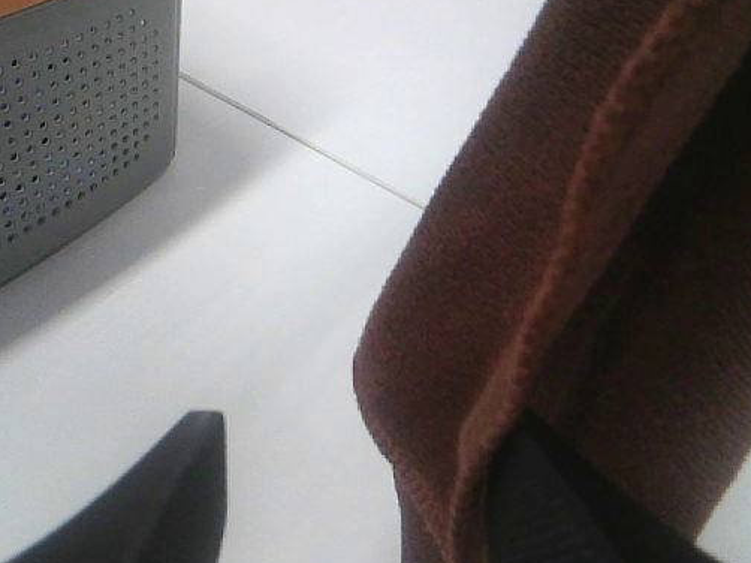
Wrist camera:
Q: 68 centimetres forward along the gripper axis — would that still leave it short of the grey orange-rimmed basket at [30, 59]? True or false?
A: false
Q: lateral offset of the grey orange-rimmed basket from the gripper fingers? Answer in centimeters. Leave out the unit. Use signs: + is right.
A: -15.5
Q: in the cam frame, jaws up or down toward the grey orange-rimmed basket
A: up
